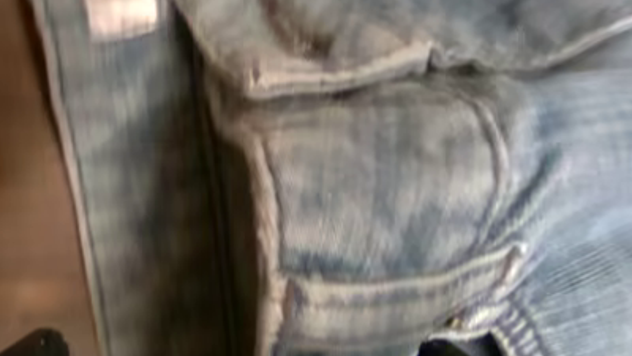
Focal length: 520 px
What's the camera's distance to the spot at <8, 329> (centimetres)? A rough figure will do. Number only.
13
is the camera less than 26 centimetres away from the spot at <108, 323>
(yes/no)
yes
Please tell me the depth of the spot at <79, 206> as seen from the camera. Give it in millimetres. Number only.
132
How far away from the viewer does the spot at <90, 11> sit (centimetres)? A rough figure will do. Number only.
13
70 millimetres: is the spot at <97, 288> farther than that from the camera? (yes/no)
yes
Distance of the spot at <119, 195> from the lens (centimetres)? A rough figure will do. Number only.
14
